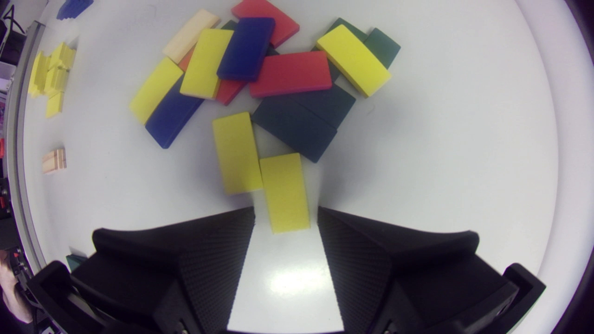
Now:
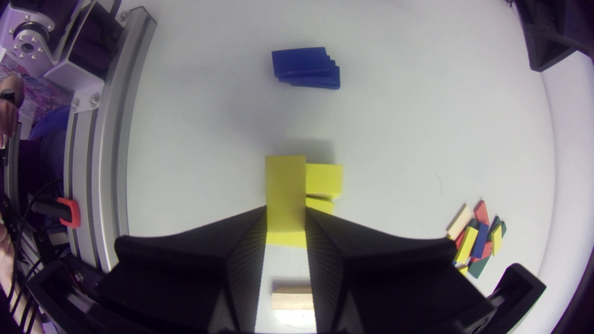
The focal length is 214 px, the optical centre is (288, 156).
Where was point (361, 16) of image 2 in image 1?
out of view
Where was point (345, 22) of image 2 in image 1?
out of view
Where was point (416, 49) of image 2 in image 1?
out of view
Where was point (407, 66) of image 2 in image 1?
out of view
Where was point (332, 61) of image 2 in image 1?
out of view
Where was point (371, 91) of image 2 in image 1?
out of view
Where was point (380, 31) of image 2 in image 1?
out of view
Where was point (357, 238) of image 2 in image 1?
on the gripper
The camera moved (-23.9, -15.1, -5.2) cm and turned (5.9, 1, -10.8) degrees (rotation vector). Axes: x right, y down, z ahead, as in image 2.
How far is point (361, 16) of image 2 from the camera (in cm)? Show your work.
Same point in image 1: out of view, so can't triangulate
Depth by eye ≈ 18.7 cm
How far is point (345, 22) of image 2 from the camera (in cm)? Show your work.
Same point in image 1: out of view, so can't triangulate
Depth by eye ≈ 18.5 cm
